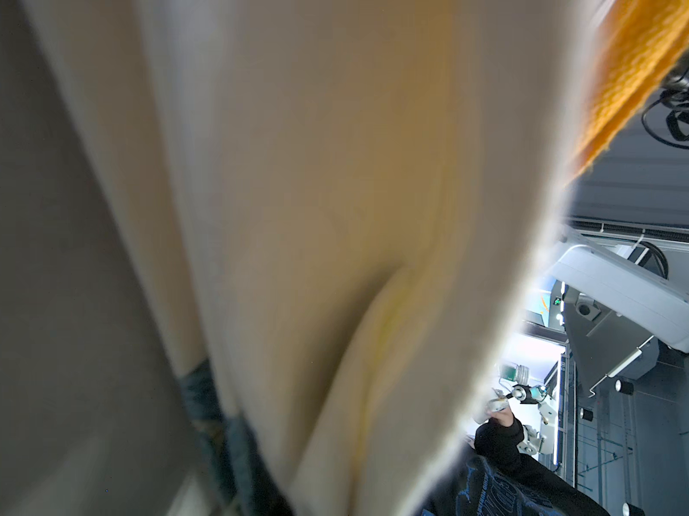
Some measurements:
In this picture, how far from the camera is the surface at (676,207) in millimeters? 607
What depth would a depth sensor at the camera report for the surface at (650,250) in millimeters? 659
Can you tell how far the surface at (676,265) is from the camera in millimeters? 653
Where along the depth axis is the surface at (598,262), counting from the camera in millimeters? 375
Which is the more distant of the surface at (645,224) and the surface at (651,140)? surface at (645,224)
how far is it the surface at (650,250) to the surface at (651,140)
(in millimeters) 245
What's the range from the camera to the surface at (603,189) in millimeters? 641
